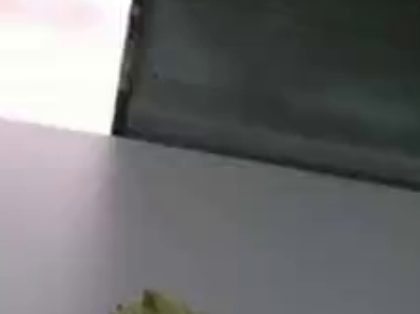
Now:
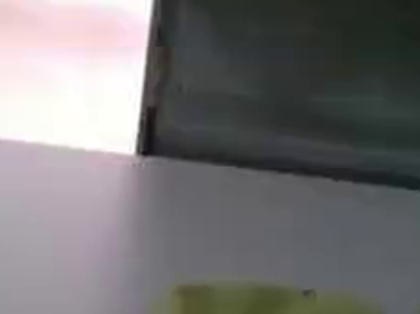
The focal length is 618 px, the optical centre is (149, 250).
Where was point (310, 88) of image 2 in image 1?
[286, 84]
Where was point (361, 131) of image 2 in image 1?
[332, 128]
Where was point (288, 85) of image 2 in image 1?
[264, 79]
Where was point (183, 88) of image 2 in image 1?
[160, 77]
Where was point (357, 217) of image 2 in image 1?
[310, 203]
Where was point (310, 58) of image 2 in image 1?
[287, 54]
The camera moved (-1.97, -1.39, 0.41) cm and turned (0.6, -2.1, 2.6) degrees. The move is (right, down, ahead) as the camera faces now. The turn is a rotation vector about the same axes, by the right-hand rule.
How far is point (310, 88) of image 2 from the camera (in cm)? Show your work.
In image 1: (286, 84)
Lens distortion: small
Without the rotation = (286, 84) rotated by (-0.6, 2.1, -2.6) degrees = (302, 83)
Shift in x = 302 - 310 = -8 px, too small to triangulate
Depth by eye ~ 148.5 cm
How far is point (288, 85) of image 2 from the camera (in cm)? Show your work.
In image 1: (264, 79)
Lens distortion: small
Without the rotation = (264, 79) rotated by (-0.6, 2.1, -2.6) degrees = (279, 79)
Shift in x = 279 - 288 = -9 px, too small to triangulate
Depth by eye ~ 148.1 cm
